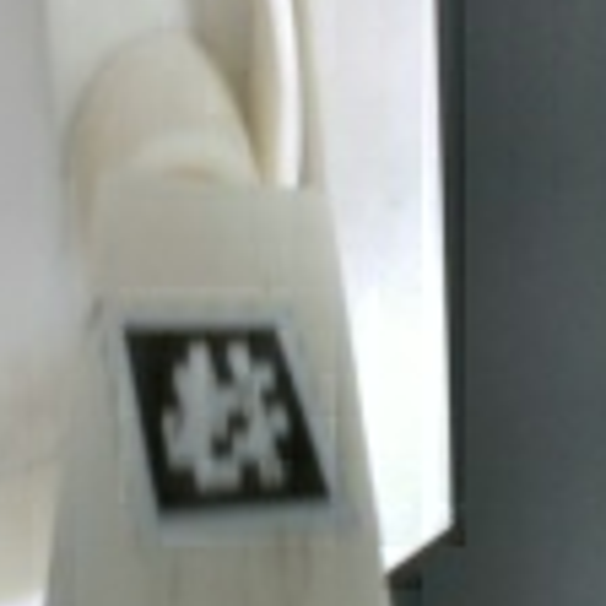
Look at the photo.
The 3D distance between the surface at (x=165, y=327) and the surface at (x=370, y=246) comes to 52 millimeters.
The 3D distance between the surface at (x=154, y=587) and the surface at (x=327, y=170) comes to 65 millimeters.
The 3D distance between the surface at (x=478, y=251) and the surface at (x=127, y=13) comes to 87 millimeters.
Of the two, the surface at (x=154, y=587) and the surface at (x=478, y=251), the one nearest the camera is the surface at (x=154, y=587).
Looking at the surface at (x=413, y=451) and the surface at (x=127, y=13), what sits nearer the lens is the surface at (x=127, y=13).
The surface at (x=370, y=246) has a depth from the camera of 146 millimeters.
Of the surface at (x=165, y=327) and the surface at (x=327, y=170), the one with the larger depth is the surface at (x=327, y=170).
